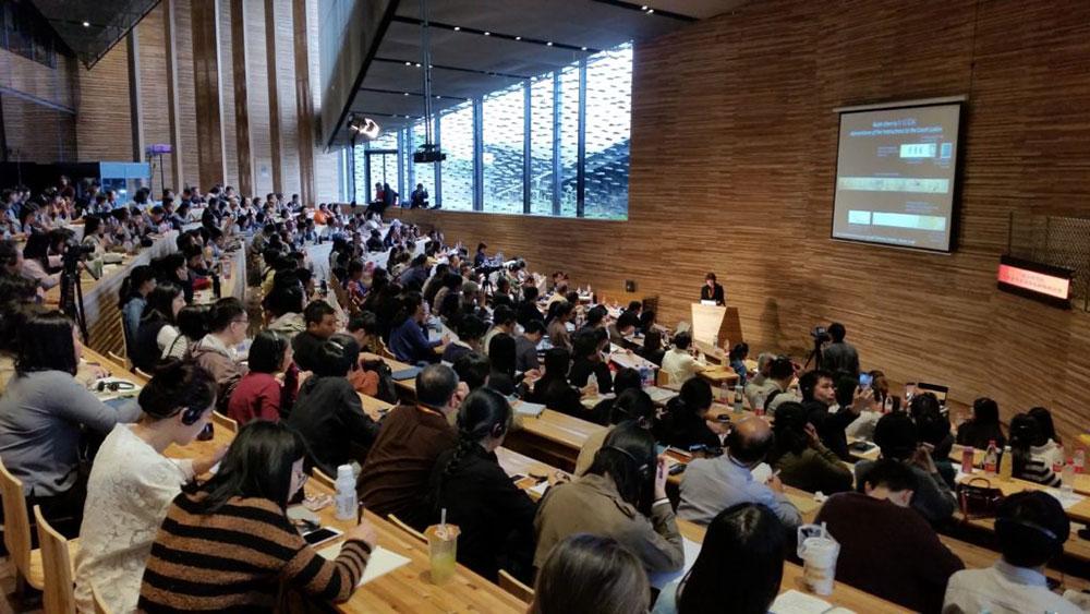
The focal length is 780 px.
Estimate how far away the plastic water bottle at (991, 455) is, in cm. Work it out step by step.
Edge pixels: (995, 441), (990, 471)
Actual span: about 19.0 cm
Apparent span = sqrt((995 - 990)^2 + (471 - 441)^2) = 30 px
Depth = focal length * actual span / apparent span = 780 * 19.0 / 30 = 494.0 cm
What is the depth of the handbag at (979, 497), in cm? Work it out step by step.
Edge pixels: (956, 497), (1003, 497)
Actual span: about 26.3 cm
Apparent span = 1003 - 956 = 47 px
Depth = focal length * actual span / apparent span = 780 * 26.3 / 47 = 436.5 cm
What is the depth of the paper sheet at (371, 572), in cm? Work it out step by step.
Edge pixels: (318, 552), (410, 561)
Actual span: about 32.9 cm
Apparent span = sqrt((410 - 318)^2 + (561 - 552)^2) = 92 px
Depth = focal length * actual span / apparent span = 780 * 32.9 / 92 = 278.9 cm
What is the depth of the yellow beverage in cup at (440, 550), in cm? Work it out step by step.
Edge pixels: (442, 524), (442, 584)
Actual span: about 20.6 cm
Apparent span = 584 - 524 = 60 px
Depth = focal length * actual span / apparent span = 780 * 20.6 / 60 = 267.8 cm
